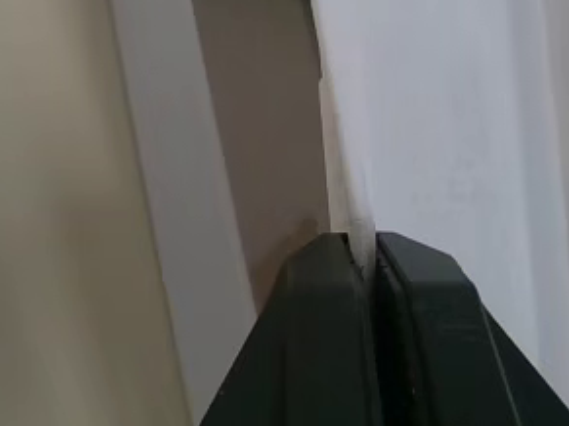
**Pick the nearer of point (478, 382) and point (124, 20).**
point (478, 382)

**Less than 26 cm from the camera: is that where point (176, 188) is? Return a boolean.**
true

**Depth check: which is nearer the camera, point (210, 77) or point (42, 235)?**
point (42, 235)

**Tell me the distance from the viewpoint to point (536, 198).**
about 16.7 cm

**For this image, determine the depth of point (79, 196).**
about 14.9 cm

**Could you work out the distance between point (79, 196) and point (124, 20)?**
about 4.2 cm

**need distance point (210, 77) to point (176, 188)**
about 3.3 cm

